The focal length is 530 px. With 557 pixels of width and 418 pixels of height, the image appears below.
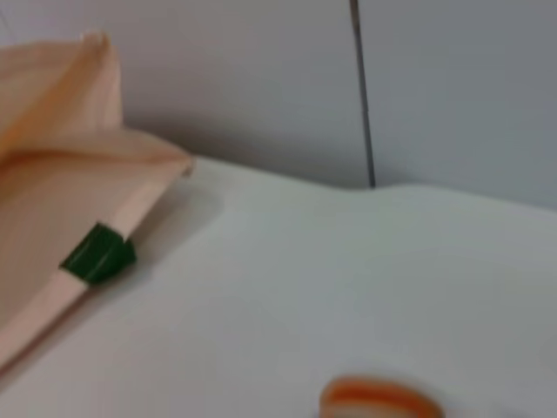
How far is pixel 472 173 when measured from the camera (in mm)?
349

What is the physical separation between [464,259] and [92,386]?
221mm

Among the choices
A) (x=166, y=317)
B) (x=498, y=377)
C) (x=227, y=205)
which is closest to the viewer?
(x=498, y=377)

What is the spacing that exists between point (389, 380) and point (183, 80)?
0.31m

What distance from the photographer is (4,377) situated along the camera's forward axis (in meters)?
0.31

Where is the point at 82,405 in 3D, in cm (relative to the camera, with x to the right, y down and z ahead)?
(-10.7, 10.3, 28.1)

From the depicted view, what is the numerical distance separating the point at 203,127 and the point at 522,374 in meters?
0.33

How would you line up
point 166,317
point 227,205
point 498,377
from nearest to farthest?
point 498,377 < point 166,317 < point 227,205

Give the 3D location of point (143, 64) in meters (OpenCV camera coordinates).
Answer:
(-0.124, -0.127, 0.465)

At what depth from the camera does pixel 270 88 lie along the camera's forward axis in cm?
40.2

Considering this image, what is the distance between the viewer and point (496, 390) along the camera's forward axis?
24.6cm

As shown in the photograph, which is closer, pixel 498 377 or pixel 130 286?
pixel 498 377

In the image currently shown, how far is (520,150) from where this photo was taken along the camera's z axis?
320mm

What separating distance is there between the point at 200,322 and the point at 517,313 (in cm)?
17.4

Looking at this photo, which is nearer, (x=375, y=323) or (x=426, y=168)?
(x=375, y=323)

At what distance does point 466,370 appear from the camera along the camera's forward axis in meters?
0.26

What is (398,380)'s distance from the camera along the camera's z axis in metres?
0.26

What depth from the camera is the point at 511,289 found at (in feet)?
0.94

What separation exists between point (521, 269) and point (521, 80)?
0.345ft

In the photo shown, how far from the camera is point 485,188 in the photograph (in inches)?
13.75

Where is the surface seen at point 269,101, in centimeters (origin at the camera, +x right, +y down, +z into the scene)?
(-1.2, -8.5, 41.1)

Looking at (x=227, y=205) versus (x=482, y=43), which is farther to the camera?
(x=227, y=205)

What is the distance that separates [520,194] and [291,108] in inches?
6.77
